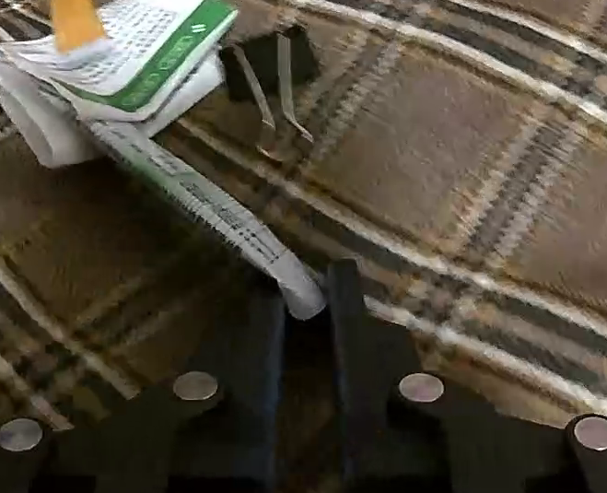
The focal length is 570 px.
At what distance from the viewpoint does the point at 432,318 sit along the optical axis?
11.9cm

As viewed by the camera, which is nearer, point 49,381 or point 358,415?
point 358,415

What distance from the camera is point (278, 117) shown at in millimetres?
141

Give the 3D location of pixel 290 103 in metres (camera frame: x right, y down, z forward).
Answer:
(-0.003, -0.036, 0.141)

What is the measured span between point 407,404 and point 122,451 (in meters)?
0.040

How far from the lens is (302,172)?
0.135 m

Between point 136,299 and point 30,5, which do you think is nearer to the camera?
point 136,299

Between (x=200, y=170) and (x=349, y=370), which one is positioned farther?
(x=200, y=170)

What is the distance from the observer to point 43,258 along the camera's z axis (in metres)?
0.122

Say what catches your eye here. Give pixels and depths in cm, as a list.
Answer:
- folded green-and-white paper leaflet [157, 78]: 13.6 cm
- plaid cloth [534, 88]: 12.7 cm

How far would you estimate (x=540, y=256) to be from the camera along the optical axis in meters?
0.119

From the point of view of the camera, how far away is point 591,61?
4.86 inches

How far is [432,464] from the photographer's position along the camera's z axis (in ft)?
0.241

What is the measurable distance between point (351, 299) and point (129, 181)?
0.212ft

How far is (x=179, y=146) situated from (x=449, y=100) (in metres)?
0.069

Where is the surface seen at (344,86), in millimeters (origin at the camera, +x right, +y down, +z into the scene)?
(11, -40, 139)

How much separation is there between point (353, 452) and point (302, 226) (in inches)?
2.55

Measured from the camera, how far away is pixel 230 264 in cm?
12.7
